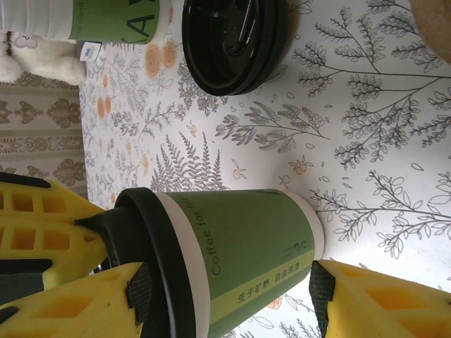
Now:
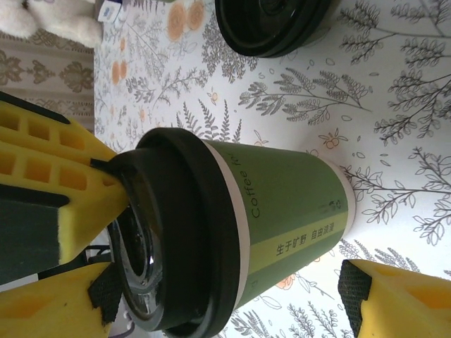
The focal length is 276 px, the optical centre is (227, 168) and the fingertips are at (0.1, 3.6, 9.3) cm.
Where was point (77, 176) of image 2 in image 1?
[61, 236]
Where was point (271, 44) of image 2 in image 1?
[236, 84]
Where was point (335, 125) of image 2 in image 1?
[301, 153]
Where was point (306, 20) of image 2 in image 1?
[262, 63]
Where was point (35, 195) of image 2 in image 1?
[21, 264]
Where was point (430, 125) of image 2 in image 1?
[379, 150]
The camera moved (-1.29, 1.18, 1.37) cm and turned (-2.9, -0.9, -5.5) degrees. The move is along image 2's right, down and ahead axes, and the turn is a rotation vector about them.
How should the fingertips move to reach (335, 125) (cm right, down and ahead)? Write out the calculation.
In image 1: (301, 153)
Lens distortion: small
Corrected for the turn = (301, 153) rotated by (2.9, 0.9, 5.5) degrees = (308, 146)
Parallax in x = 308 - 335 = -27 px
Pixels from centre = 308 - 227 = 81 px
Depth = (focal length * move right - pixels from centre * move ahead) / parallax = (276 * (-1.29) - 81 * 1.37) / (-27) = (-356.04 - 110.97) / (-27) = -467.01 / (-27) = 17.3 cm
Right of the camera = (x - centre x) * depth / focal length = (335 - 227) * 17.3 / 276 = 6.8 cm
Down from the camera = (y - centre y) * depth / focal length = (125 - 168) * 17.3 / 276 = -2.7 cm
Offset = (right, down, depth) - fingertips = (6.8, -2.7, 17.3) - (0.1, 3.6, 9.3) = (6.7, -6.3, 8.0) cm
If I closed now, would that point be between the fingertips? no
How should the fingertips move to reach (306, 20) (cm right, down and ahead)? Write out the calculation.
In image 1: (262, 63)
Lens distortion: small
Corrected for the turn = (262, 63) rotated by (2.9, 0.9, 5.5) degrees = (278, 51)
Parallax in y = 51 - 20 = 31 px
Pixels from centre = 51 - 168 = -117 px
Depth = (focal length * move down - pixels from centre * move ahead) / parallax = (276 * 1.18 - (-117) * 1.37) / 31 = (325.68 - (-160.29)) / 31 = 485.97 / 31 = 15.7 cm
Right of the camera = (x - centre x) * depth / focal length = (306 - 227) * 15.7 / 276 = 4.5 cm
Down from the camera = (y - centre y) * depth / focal length = (20 - 168) * 15.7 / 276 = -8.4 cm
Offset = (right, down, depth) - fingertips = (4.5, -8.4, 15.7) - (0.1, 3.6, 9.3) = (4.4, -12.0, 6.4) cm
If I closed now, would that point be between the fingertips? no
